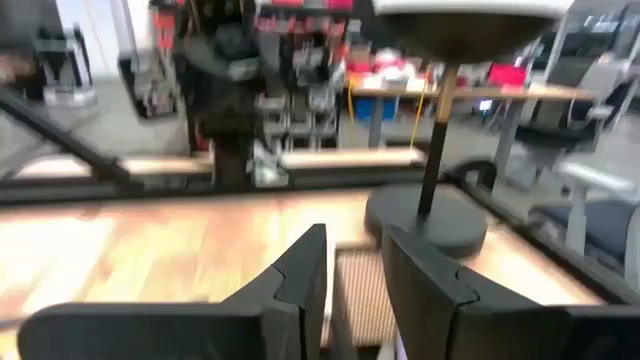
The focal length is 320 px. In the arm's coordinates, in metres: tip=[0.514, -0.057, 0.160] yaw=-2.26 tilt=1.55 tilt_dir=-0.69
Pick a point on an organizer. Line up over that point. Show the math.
Organizer: at (361, 285)
Going straight down, the gripper lands: below the image
Error right in the image ~ 0.020 m
Error up in the image ~ 0.085 m
Image right, in the arm's axes = (cos(yaw), sin(yaw)) = (cos(-2.26), sin(-2.26)) = (-0.636, -0.772)
Image up, in the arm's axes = (-sin(yaw), cos(yaw)) = (0.772, -0.636)
Move = error right * image right + error up * image up = 0.020 * (-0.636, -0.772) + 0.085 * (0.772, -0.636) = (0.053, -0.070) m
Target = tip + move = (0.514, -0.057) + (0.053, -0.070) = (0.567, -0.127) m
Distance to move = sqrt(0.053**2 + (-0.070)**2) = 0.088 m
Lined up before moving (within 0.02 m)? 0.088 >= 0.02, so no
